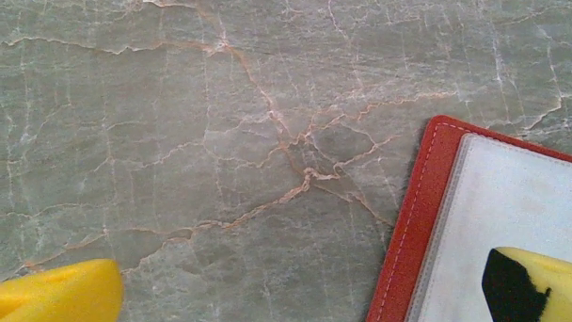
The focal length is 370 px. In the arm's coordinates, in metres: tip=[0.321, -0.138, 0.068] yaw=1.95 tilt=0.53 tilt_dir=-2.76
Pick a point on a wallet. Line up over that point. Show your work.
Wallet: pixel (508, 205)
Spot straight below the gripper: (303, 227)
Gap right in the image: about 0.078 m
Gap up in the image: about 0.009 m
Image right, in the arm's axes = (cos(yaw), sin(yaw)) = (cos(1.95), sin(1.95)) = (-0.370, 0.929)
Image up, in the arm's axes = (-sin(yaw), cos(yaw)) = (-0.929, -0.370)
Move = gap right * image right + gap up * image up = 0.078 * (-0.370, 0.929) + 0.009 * (-0.929, -0.370) = (-0.037, 0.069) m
Target = tip + move = (0.321, -0.138) + (-0.037, 0.069) = (0.284, -0.069) m
Distance to move = sqrt((-0.037)^2 + 0.069^2) = 0.078 m
Already lined up (within 0.02 m)? 0.078 >= 0.02, so no
